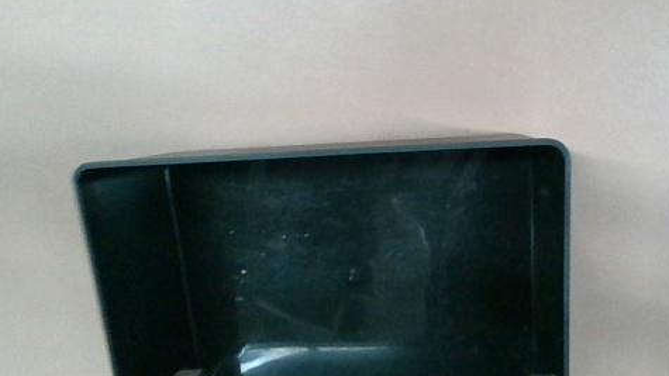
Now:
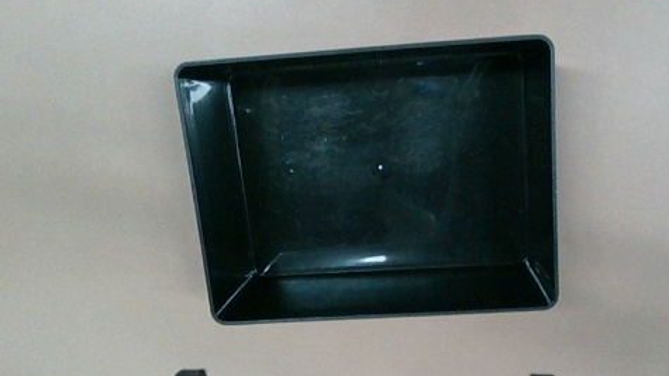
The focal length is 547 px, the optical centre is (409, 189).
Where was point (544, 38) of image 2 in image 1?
[556, 144]
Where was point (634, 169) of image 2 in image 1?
out of view
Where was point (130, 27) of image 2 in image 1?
[44, 94]
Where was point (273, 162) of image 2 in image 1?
[221, 260]
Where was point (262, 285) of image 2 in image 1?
out of view
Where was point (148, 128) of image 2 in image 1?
[70, 215]
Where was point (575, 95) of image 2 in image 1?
[597, 189]
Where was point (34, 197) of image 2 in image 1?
out of view
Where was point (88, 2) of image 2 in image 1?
out of view
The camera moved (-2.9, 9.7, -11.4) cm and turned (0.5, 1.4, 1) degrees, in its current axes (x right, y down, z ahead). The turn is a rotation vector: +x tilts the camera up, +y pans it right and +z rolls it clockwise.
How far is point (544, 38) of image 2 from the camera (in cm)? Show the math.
Same point in image 1: (556, 144)
Lens distortion: small
With the camera's turn undone = (556, 144) rotated by (-0.5, -1.4, -1) degrees = (541, 147)
Parallax in y = 147 − 38 = 109 px
Pixels from centre = 147 − 189 = -42 px
Depth = (focal length × move down − pixels from centre × move ahead) / parallax = (547 × 9.7 − (-42) × (-11.4)) / 109 = (5305.9 − 478.8) / 109 = 4827.1 / 109 = 44.3 cm
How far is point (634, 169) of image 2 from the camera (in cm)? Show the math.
Same point in image 1: out of view, so can't triangulate
Estimated depth ≈ 56.1 cm
